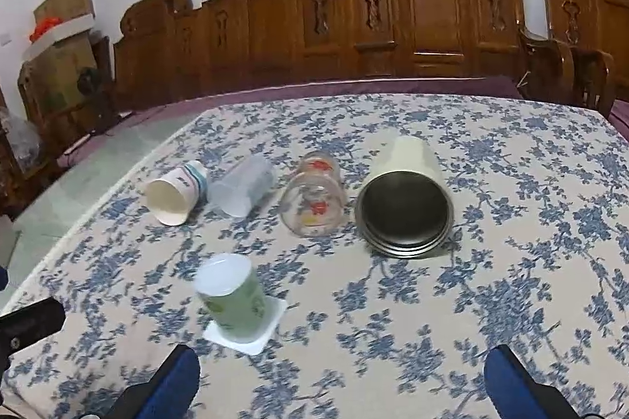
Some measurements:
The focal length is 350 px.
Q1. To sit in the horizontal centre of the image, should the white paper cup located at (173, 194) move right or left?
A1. right

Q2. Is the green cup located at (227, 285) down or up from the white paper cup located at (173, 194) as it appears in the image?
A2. down

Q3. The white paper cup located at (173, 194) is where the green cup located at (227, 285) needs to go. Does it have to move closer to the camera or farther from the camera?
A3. farther

